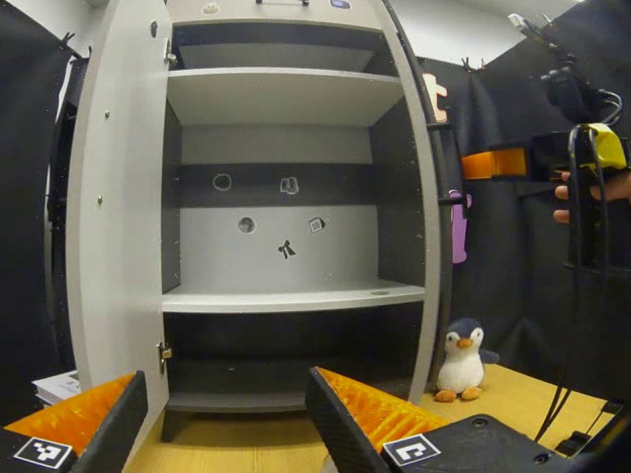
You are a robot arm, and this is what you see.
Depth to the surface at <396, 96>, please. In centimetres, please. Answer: 62.1 cm
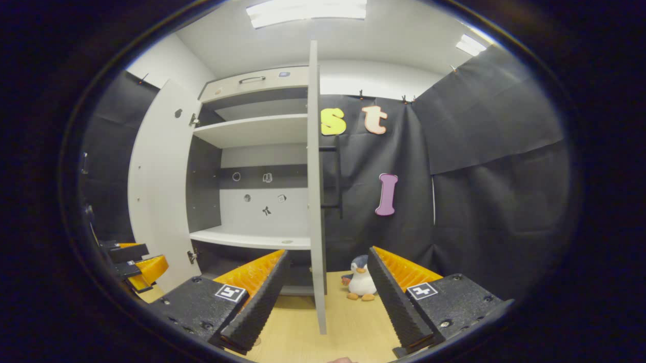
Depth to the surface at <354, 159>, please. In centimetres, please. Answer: 100.4 cm
